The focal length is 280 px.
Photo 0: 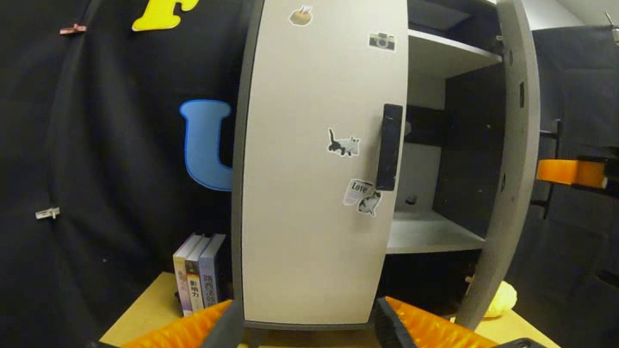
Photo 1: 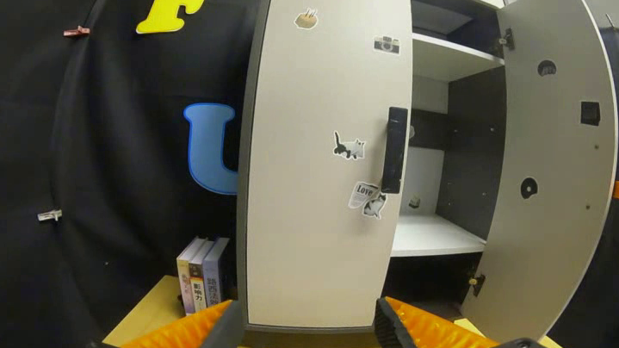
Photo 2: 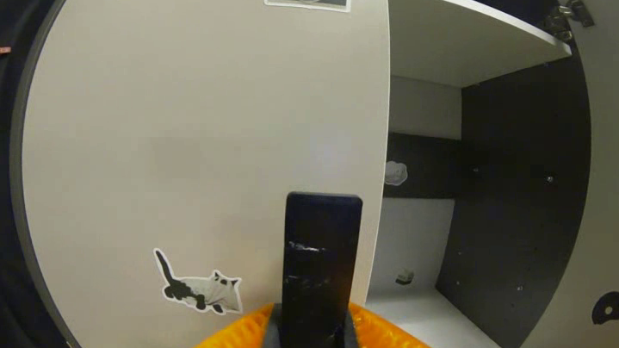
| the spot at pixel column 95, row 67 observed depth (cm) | 11.9 |
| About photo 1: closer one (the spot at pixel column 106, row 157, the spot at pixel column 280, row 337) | spot at pixel column 280, row 337 |
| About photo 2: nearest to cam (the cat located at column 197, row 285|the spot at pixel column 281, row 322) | spot at pixel column 281, row 322 |
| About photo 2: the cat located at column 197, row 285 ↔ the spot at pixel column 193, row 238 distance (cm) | 3.3 |
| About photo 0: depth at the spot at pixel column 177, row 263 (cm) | 52.8 |
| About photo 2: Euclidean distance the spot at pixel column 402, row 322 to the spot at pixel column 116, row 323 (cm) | 21.4 |
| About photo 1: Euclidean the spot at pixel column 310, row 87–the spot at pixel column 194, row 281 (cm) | 50.6 |
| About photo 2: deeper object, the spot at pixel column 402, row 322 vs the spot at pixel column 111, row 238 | spot at pixel column 402, row 322 |
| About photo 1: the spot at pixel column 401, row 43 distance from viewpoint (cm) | 38.6 |
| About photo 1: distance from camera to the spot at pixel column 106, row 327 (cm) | 77.0 |
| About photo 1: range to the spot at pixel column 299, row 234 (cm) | 42.7 |
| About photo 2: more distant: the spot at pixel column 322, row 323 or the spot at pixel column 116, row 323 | spot at pixel column 116, row 323 |
